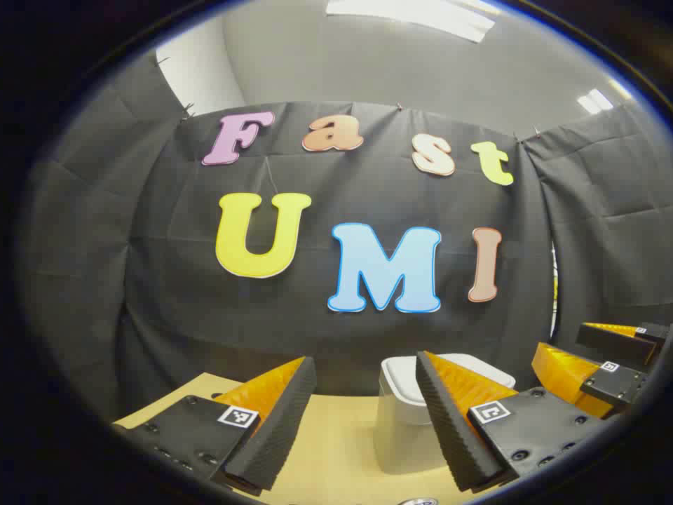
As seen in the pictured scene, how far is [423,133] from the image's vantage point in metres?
0.704

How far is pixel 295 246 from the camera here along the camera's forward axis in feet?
2.136

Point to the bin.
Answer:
(404,420)

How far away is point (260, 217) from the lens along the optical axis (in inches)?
27.04

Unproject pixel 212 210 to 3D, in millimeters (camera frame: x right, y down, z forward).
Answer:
(-439, -168, 688)

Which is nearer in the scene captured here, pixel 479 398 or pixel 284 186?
pixel 479 398

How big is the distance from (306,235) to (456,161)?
0.626 metres

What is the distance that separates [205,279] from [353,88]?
1380 millimetres

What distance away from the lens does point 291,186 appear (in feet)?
2.280

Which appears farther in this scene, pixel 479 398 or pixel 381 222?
pixel 381 222

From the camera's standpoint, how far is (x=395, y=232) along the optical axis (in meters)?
0.663

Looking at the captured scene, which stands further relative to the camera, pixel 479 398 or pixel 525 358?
pixel 525 358

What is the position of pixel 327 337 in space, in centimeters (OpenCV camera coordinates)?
(-3.2, 28.8, 63.3)

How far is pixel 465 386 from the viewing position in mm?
76

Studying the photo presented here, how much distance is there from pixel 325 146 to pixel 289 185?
213 mm

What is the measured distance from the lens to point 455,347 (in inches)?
23.05

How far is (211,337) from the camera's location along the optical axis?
2.125ft

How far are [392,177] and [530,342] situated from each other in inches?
30.79
